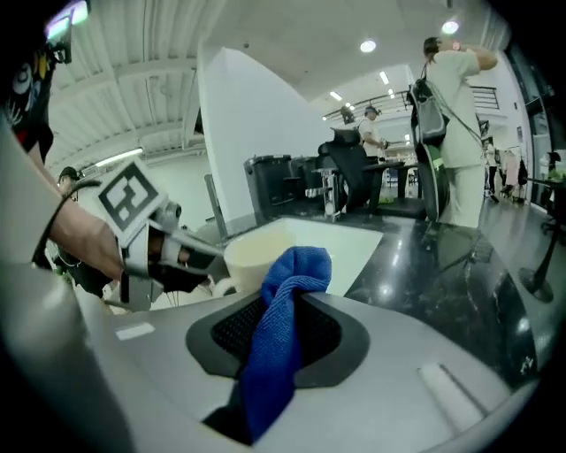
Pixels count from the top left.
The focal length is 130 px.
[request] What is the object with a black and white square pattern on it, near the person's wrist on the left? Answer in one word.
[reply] Marker
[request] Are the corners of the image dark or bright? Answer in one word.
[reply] Dark
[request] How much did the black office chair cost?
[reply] The photo can't show what the chair cost.
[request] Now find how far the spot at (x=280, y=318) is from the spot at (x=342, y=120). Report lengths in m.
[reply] 7.168
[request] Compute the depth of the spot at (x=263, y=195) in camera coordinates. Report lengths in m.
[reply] 1.480
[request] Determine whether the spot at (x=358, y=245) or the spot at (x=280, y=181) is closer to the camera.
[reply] spot at (x=358, y=245)
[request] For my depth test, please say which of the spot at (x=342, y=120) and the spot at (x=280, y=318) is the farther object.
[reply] spot at (x=342, y=120)
